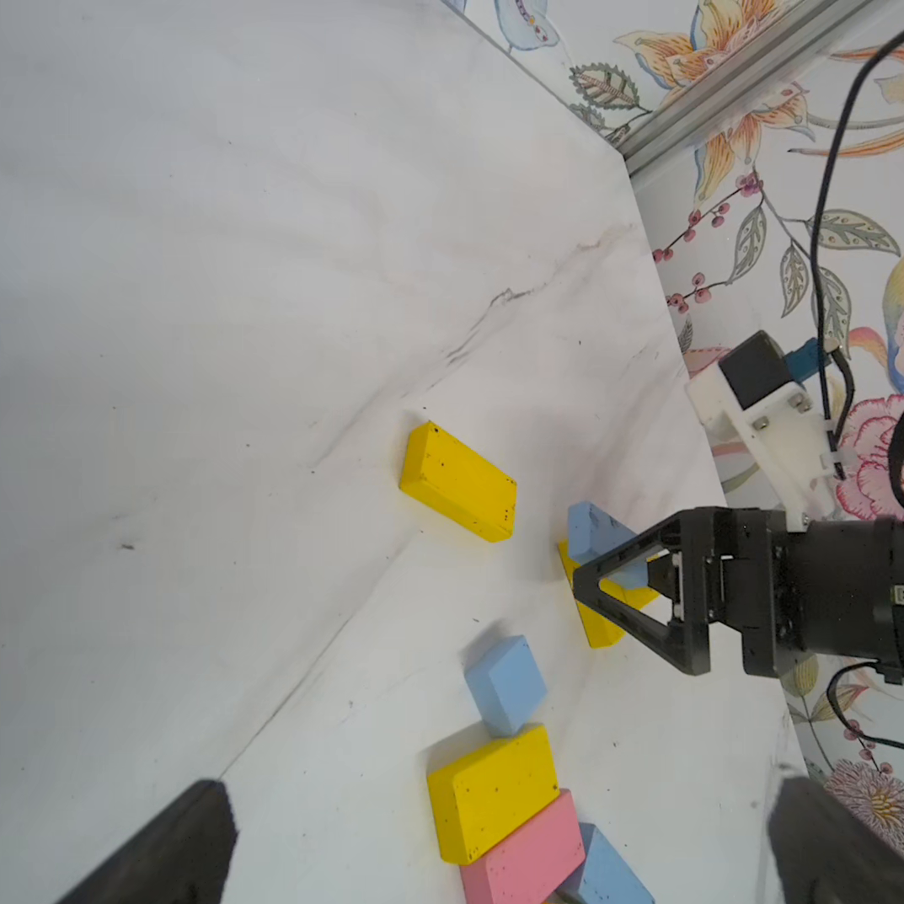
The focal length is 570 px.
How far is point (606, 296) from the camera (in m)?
0.478
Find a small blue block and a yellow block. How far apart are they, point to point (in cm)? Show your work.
Small blue block: pixel (505, 679), depth ≈ 24.8 cm
Yellow block: pixel (448, 475), depth ≈ 25.5 cm
Gap in the image plane ≈ 8.7 cm
Depth gap = 25.5 − 24.8 = 0.7 cm
Straight-line distance = √(gap in the image plane² + depth gap²) = √(8.7² + 0.7²) = 8.7 cm
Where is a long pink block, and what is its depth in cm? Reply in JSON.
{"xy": [526, 865], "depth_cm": 22.7}
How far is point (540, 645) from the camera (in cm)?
29.4
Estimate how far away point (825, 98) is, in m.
0.567
